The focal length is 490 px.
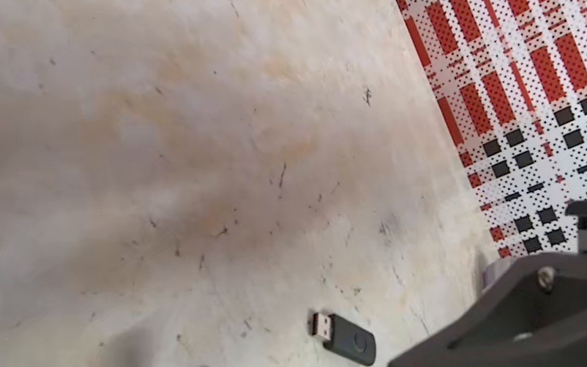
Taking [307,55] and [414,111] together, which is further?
[414,111]

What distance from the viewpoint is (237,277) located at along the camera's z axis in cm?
24.2

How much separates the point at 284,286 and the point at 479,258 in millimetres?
343

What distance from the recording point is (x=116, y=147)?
0.711ft

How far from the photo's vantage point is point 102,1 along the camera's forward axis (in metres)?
0.238

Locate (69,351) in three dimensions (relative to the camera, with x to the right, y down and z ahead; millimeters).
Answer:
(-71, 51, 176)

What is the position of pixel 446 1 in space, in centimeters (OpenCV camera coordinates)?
(21.3, -23.3, 65.0)

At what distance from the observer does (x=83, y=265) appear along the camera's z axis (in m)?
0.189

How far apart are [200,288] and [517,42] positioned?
556 mm

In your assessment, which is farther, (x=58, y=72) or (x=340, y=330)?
(x=340, y=330)

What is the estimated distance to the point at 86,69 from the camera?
0.218 m

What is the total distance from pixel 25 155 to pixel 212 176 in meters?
0.084

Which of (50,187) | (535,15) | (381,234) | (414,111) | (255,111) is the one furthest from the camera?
(535,15)

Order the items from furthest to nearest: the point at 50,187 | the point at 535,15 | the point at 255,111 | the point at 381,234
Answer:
the point at 535,15 > the point at 381,234 > the point at 255,111 > the point at 50,187

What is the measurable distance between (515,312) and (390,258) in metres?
0.227

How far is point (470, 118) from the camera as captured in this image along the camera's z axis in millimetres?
662

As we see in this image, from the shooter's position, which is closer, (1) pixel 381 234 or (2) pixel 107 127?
(2) pixel 107 127

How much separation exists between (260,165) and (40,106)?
0.378 feet

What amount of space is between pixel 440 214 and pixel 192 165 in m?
0.308

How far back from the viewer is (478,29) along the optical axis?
0.634 m

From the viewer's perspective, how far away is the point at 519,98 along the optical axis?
24.52 inches

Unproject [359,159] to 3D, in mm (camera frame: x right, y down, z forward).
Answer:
(54, -18, 382)

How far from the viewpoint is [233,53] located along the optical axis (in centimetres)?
30.1
